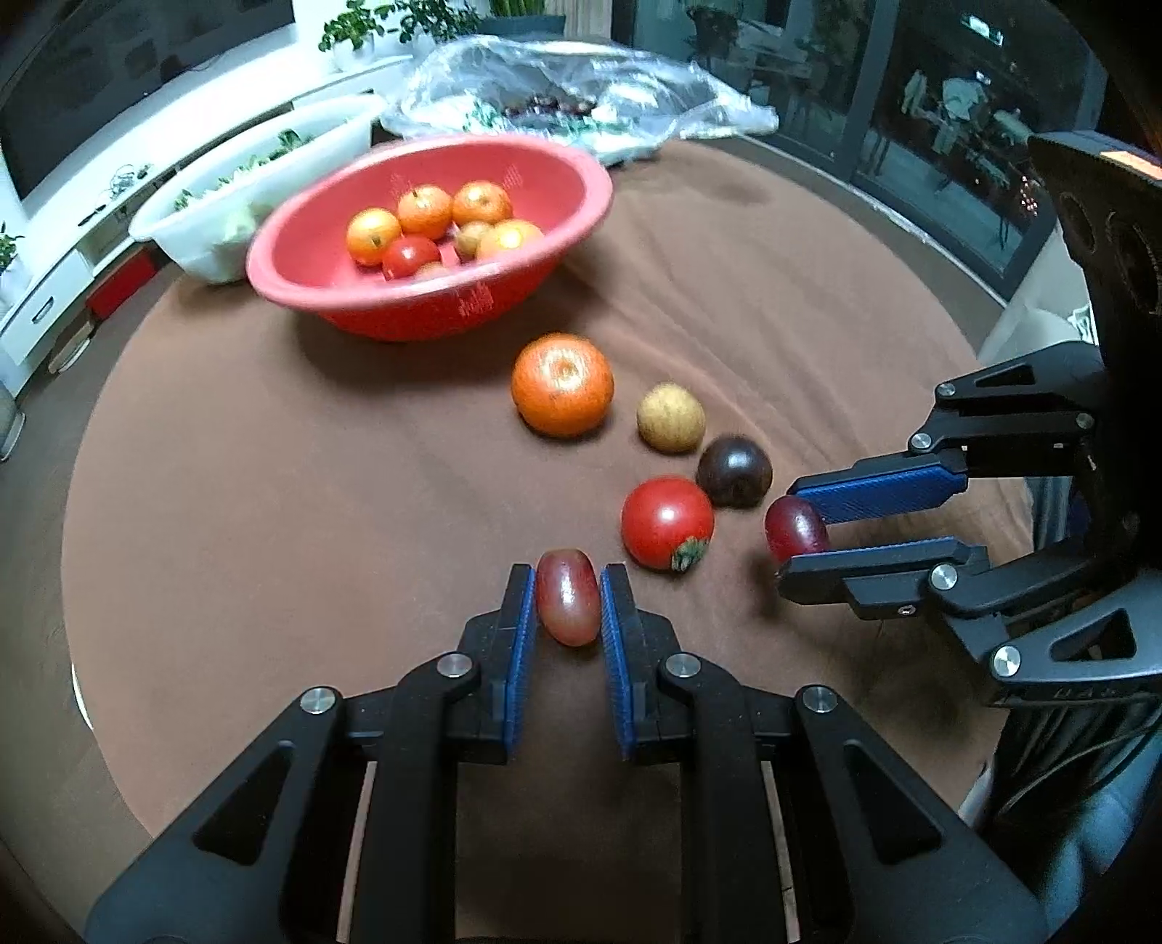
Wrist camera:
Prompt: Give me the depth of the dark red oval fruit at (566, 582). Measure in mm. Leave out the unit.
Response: 133

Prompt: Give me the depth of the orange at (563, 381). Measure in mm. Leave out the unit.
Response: 182

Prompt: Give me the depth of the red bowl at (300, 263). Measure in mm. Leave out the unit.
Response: 221

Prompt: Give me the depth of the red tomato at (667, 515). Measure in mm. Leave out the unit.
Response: 153

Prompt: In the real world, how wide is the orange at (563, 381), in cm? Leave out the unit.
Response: 4.3

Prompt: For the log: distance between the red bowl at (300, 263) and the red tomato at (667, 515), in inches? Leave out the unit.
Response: 10.0

